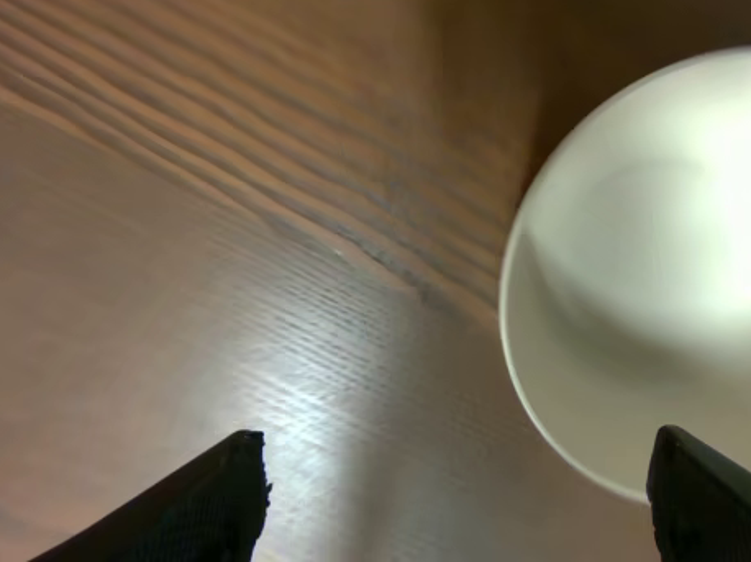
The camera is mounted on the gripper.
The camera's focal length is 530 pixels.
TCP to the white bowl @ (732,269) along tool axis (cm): 16.0
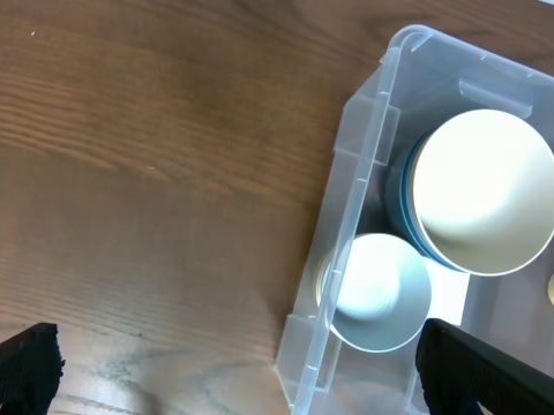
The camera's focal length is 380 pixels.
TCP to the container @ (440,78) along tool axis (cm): 33.6
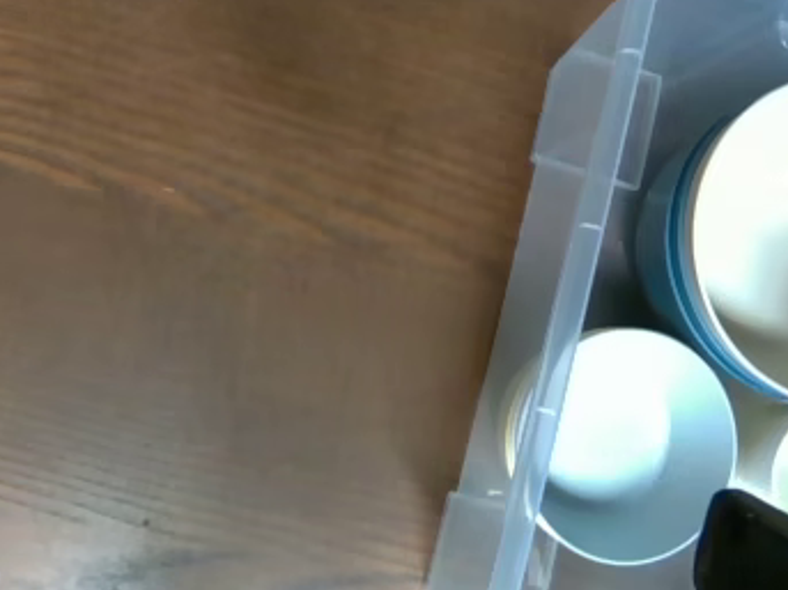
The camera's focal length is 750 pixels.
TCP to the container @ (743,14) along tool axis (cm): 33.7
